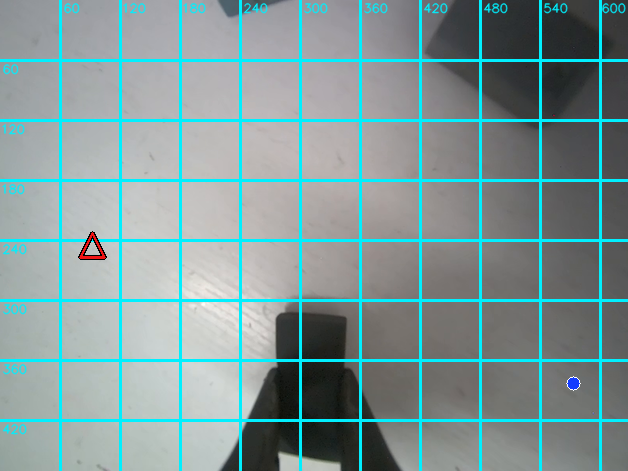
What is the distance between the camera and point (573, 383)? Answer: Depth: 3.8 inches.
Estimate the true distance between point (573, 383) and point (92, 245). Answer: 7.3 inches or so.
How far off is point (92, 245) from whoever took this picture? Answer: Around 4.0 inches.
